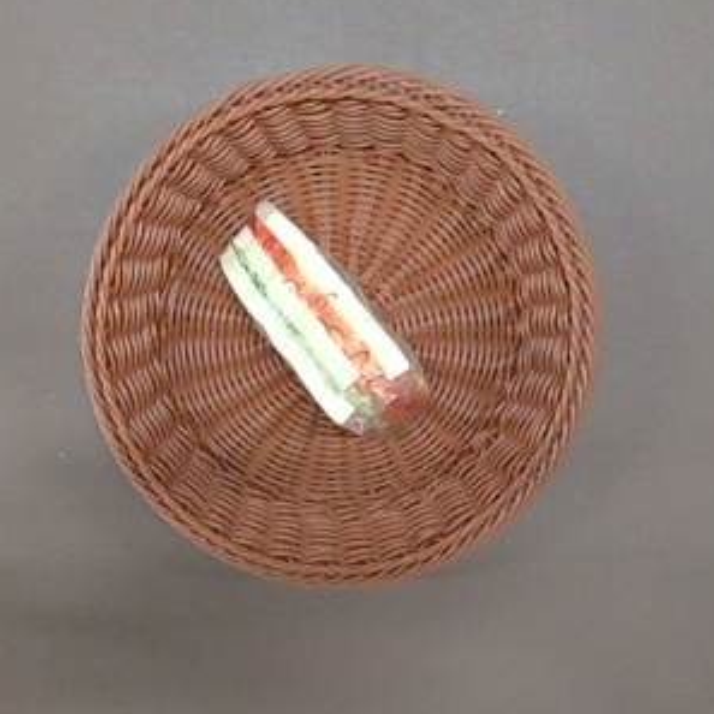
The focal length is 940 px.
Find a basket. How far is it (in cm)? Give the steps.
Pixel: (167, 198)
Edges: (224, 559), (456, 95)
Apparent size = sqrt((456 - 224)**2 + (559 - 95)**2) = 519 px
Real size ~ 29.3 cm
Distance from the camera = focal length * real size / apparent size = 940 * 29.3 / 519 = 53.1 cm
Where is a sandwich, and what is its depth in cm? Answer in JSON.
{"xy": [323, 352], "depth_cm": 48.2}
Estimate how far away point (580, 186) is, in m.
0.56
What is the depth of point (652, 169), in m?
0.55
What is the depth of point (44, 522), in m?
0.62
